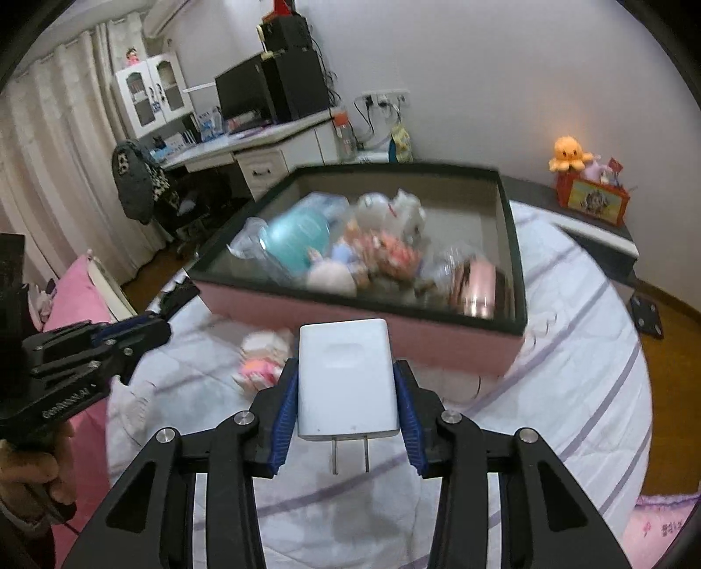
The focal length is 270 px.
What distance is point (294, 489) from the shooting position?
13.5 centimetres

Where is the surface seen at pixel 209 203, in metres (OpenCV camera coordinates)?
(-0.918, -0.656, 1.581)

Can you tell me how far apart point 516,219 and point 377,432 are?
0.985 ft

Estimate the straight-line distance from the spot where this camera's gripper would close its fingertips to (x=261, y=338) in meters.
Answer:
0.083

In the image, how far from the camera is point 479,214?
0.937ft

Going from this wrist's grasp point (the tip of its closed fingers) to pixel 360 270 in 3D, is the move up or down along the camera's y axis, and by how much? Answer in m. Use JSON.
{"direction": "up", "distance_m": 0.060}

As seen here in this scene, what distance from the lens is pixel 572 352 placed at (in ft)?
0.496

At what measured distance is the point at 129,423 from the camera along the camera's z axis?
0.176m

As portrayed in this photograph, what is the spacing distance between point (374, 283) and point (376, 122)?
130.8cm

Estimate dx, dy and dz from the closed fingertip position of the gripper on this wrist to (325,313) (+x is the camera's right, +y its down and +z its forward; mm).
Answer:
(-15, -28, 51)

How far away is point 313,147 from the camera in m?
1.105

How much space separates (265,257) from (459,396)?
0.592 feet

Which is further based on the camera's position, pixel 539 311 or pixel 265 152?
pixel 265 152

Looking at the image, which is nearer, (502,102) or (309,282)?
(309,282)

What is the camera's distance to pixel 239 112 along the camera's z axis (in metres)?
1.293

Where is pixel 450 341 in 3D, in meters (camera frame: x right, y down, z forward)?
(0.063, 0.025, 0.153)

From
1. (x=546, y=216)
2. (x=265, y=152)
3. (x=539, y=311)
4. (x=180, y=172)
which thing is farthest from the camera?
(x=180, y=172)

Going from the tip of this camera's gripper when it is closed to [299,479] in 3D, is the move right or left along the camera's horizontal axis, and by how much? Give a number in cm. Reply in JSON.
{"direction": "left", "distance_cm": 3.0}

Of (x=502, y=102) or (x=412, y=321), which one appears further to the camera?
(x=502, y=102)

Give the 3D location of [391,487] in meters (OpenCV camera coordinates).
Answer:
(0.027, 0.109, 0.128)

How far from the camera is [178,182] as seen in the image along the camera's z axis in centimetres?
141.0

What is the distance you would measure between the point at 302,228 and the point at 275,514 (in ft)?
0.721

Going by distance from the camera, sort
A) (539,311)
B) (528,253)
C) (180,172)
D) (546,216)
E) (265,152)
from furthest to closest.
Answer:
(180,172) > (265,152) > (546,216) > (528,253) > (539,311)

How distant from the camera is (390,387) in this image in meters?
0.098

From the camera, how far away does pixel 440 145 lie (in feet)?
3.596

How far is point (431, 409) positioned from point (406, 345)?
0.306 ft

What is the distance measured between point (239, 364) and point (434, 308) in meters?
0.160
